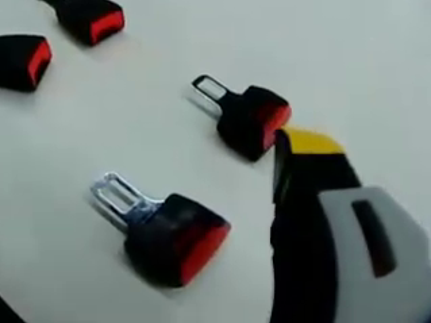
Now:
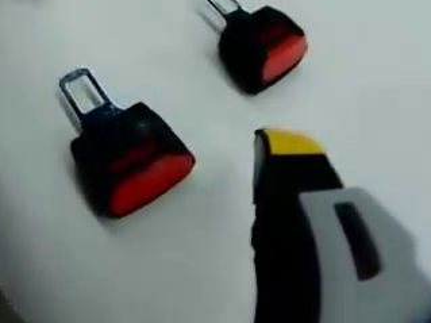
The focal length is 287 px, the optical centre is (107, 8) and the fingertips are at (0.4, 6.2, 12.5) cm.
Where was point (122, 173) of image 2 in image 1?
[183, 252]
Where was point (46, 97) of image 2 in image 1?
[77, 204]
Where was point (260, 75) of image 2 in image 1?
[261, 144]
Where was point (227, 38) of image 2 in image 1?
[225, 120]
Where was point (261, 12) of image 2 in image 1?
[249, 92]
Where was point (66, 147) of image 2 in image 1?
[120, 247]
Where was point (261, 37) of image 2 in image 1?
[256, 115]
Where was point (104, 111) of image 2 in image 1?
[142, 208]
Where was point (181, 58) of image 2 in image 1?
[186, 145]
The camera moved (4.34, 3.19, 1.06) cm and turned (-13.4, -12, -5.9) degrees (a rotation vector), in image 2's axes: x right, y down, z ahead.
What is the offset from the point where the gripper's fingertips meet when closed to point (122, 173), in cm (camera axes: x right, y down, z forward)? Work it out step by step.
In image 1: (183, 252)
Lens distortion: too large to triangulate
Depth ≈ 11.0 cm
Right of the camera ≈ 0.6 cm
Down from the camera ≈ 7.2 cm
From the fingertips = (right, down, depth) - fingertips = (0.6, 7.2, 11.0) - (0.4, 6.2, 12.5) = (0.2, 1.0, -1.5) cm
Is that point where the fingertips would close? yes
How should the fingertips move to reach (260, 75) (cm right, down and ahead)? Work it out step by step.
In image 1: (261, 144)
Lens distortion: too large to triangulate
Depth ≈ 14.7 cm
Right of the camera ≈ 8.9 cm
Down from the camera ≈ 3.9 cm
From the fingertips = (right, down, depth) - fingertips = (8.9, 3.9, 14.7) - (0.4, 6.2, 12.5) = (8.5, -2.3, 2.2) cm
Is that point where the fingertips would close? no
